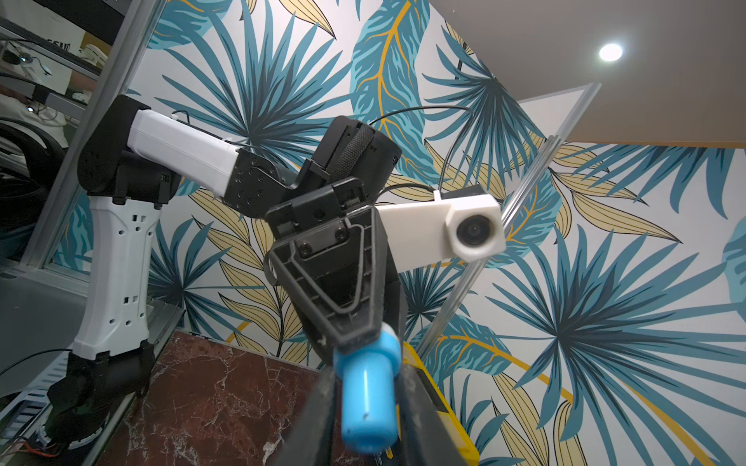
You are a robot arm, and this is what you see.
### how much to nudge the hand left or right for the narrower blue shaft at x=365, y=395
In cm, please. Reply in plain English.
The side-to-side move that centers the gripper on the narrower blue shaft at x=365, y=395 is 0.1 cm to the left.

